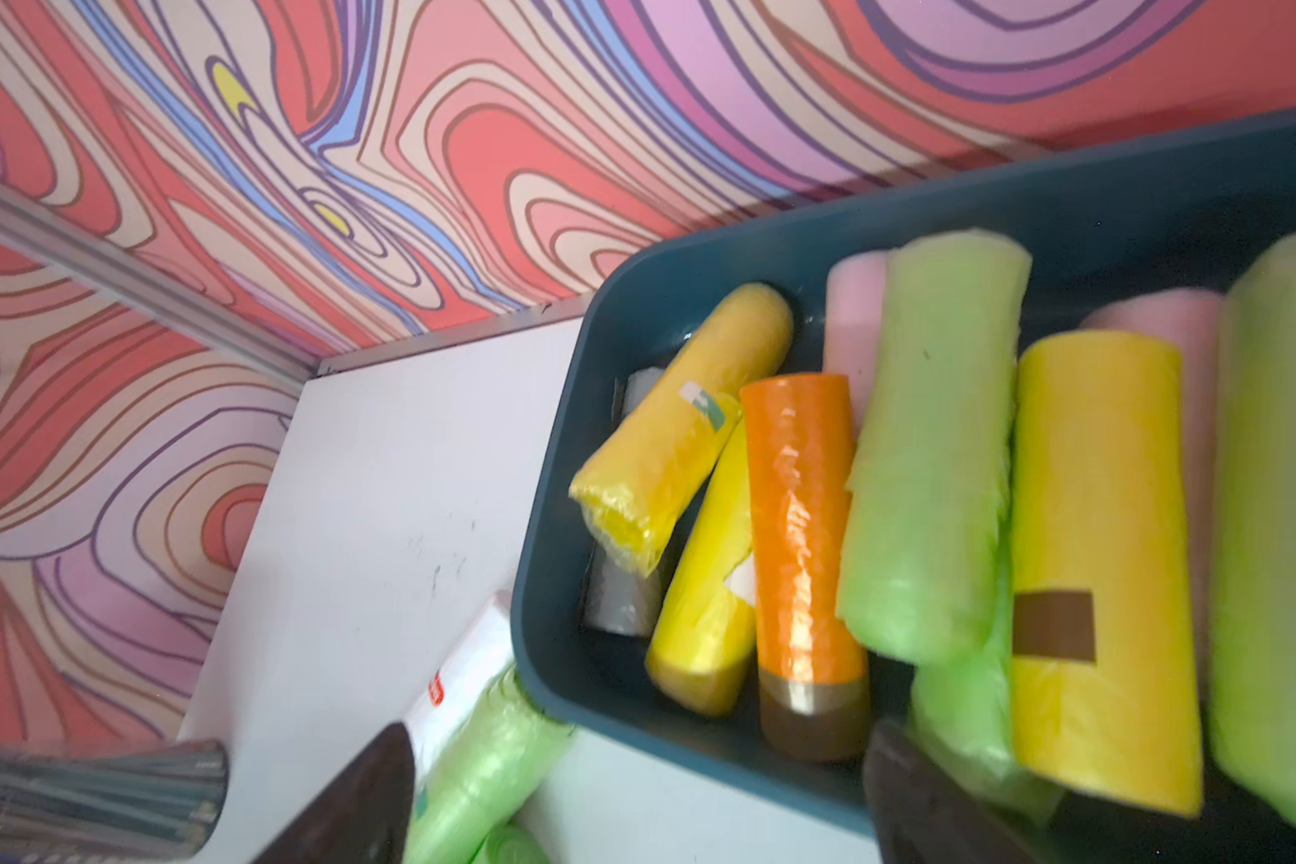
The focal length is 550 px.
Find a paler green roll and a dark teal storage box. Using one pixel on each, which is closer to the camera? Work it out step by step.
Paler green roll: at (930, 472), depth ~ 19.9 cm
Dark teal storage box: at (1144, 215), depth ~ 23.4 cm
Compare the depths: 19.9 < 23.4
Closer: paler green roll
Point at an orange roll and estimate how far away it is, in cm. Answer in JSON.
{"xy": [815, 705], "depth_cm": 22.7}
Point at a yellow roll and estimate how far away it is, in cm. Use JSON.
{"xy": [1106, 722], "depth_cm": 15.5}
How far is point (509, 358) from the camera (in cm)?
48.6
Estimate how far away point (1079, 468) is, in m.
0.177
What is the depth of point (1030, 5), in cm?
25.6
